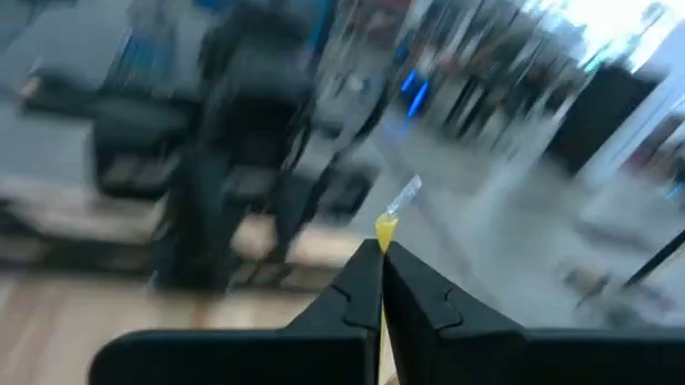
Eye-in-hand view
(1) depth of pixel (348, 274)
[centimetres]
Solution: about 8.0 centimeters
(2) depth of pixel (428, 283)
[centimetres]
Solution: about 7.5 centimeters
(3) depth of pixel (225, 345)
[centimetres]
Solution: about 3.5 centimeters
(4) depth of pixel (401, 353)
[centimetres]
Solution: about 8.1 centimeters
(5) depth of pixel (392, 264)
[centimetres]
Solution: about 8.7 centimeters
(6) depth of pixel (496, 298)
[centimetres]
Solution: about 222.2 centimeters
